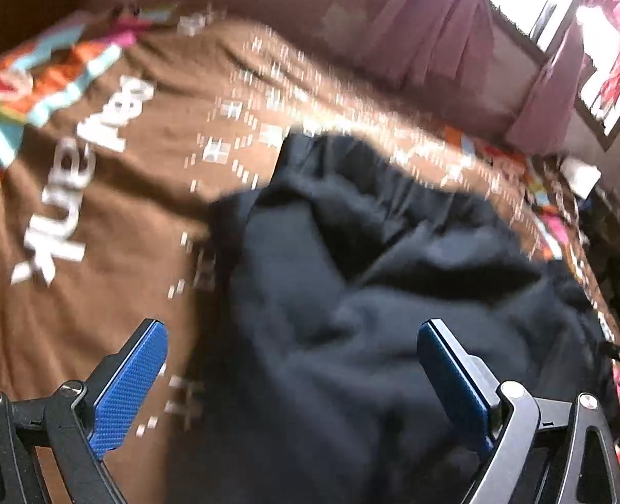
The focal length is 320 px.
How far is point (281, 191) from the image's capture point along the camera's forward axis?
16.4cm

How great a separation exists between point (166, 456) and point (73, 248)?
167mm

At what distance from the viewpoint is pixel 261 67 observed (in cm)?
54.1

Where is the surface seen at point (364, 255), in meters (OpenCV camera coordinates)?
(0.030, 0.002, 0.171)

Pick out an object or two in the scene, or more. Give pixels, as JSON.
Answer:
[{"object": "large dark navy padded jacket", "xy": [391, 298]}]

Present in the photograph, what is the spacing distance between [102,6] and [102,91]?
0.705 m

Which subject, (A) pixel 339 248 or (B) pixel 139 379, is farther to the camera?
(A) pixel 339 248

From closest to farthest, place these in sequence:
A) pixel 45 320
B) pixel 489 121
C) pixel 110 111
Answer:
1. pixel 45 320
2. pixel 110 111
3. pixel 489 121

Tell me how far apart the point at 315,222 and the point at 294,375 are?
0.258 ft

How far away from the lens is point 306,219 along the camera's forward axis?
0.160 metres

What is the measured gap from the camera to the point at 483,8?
69.2 cm

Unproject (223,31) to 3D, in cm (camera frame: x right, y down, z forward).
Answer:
(-18.0, -47.4, 54.3)

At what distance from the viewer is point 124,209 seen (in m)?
0.229

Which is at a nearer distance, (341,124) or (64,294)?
(64,294)

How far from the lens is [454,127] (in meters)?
1.062

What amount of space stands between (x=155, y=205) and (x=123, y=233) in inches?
1.52

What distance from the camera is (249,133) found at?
0.390m

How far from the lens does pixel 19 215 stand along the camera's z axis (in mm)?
187
